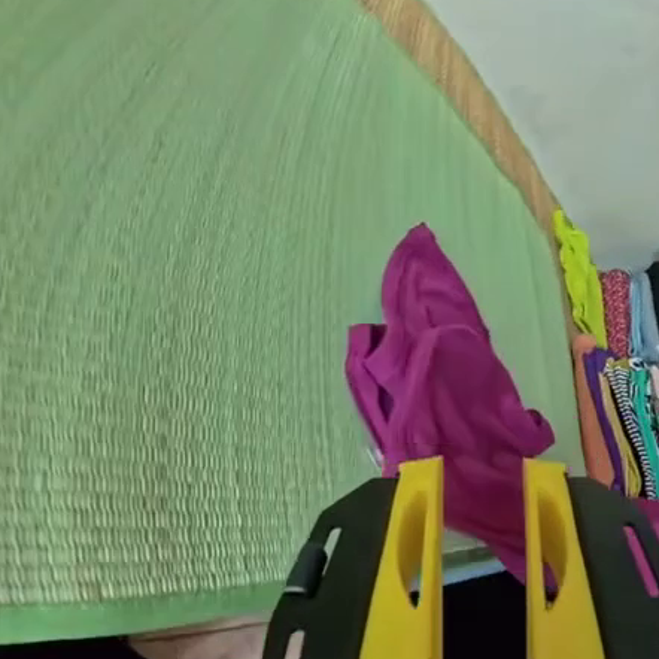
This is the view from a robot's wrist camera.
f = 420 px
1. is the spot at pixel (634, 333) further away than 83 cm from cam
yes
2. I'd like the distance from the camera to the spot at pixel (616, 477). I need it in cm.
83.8 cm
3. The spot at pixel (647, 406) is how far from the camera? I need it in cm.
88.3 cm
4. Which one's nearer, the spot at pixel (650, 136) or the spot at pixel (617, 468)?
the spot at pixel (617, 468)
